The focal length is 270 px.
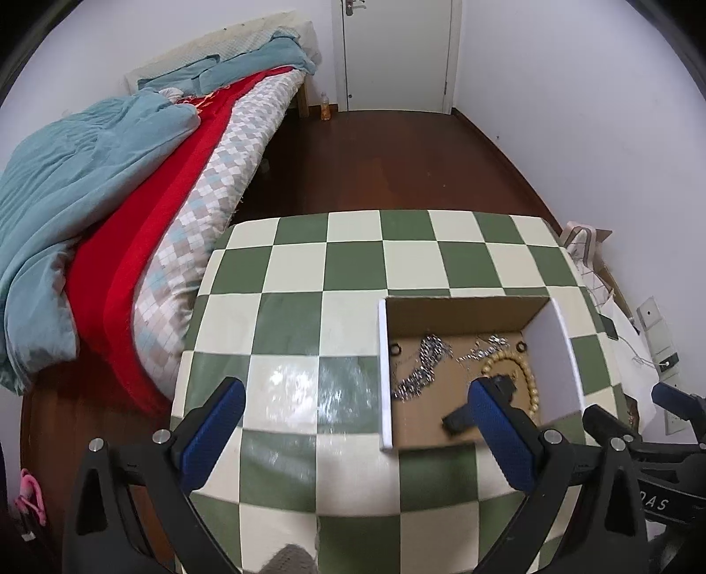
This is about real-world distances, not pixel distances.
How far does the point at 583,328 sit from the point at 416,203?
0.94 metres

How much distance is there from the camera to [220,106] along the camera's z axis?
0.70 m

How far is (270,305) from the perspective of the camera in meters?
0.31

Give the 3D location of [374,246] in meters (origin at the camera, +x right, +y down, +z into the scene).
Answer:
(0.025, -0.070, 0.354)

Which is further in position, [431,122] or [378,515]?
[431,122]

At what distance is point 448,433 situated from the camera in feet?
0.74

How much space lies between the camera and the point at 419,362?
10.45 inches

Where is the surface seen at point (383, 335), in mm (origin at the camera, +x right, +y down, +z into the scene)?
(22, 28, 207)

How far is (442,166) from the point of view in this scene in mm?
1288

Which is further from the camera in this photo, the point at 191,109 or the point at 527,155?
the point at 527,155

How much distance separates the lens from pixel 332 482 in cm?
20.5

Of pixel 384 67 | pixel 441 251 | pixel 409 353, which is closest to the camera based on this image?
pixel 409 353

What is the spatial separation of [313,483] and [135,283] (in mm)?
339

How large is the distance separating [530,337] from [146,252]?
1.734 ft

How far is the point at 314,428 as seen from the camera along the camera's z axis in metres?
0.23

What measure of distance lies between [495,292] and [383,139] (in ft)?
5.00

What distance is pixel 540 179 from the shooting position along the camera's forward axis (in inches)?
39.19

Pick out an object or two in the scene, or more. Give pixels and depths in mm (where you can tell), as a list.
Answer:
- wooden bead bracelet (527, 380)
- shallow cardboard box (552, 362): 215 mm
- silver chain (422, 367)
- thinner silver necklace (481, 353)
- closed white door (397, 53)
- black wristband (459, 420): 196 mm
